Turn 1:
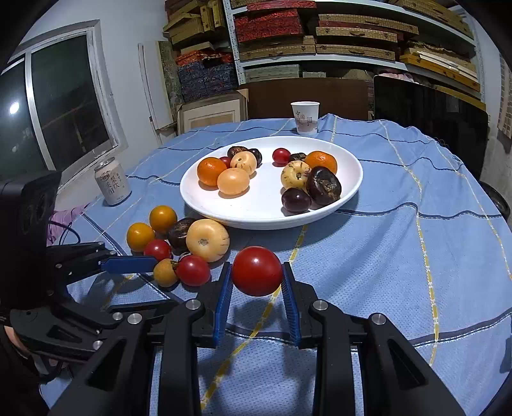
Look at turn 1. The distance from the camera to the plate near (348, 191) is 8.0 in.
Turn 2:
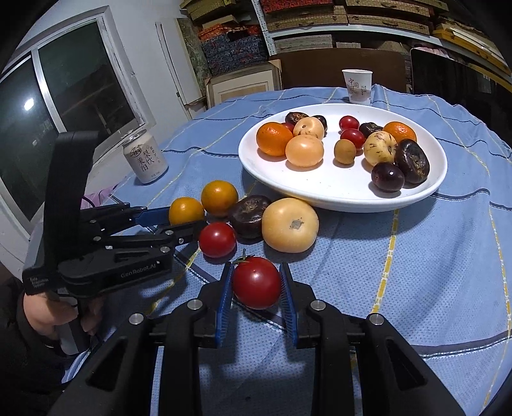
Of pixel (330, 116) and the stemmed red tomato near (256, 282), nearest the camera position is the stemmed red tomato near (256, 282).
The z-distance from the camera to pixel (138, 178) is 12.5 in.
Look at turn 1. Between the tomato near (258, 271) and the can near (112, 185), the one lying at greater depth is the can.
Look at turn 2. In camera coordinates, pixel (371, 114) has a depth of 9.7 in.
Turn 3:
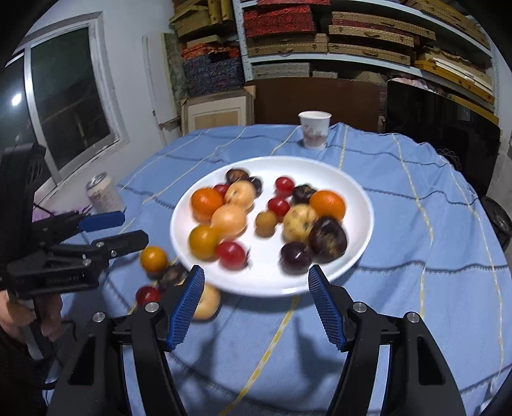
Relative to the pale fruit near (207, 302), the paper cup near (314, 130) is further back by 9.1 in.
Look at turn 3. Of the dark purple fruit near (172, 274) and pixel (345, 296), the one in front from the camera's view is pixel (345, 296).
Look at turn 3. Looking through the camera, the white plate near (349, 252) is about 7.2 in away.
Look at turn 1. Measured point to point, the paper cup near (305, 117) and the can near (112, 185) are 18.2 in apart.
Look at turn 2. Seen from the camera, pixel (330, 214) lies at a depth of 6.7 in.
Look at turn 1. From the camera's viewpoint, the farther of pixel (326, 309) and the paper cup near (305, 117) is the paper cup near (305, 117).
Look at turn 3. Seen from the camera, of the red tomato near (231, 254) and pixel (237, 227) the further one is pixel (237, 227).
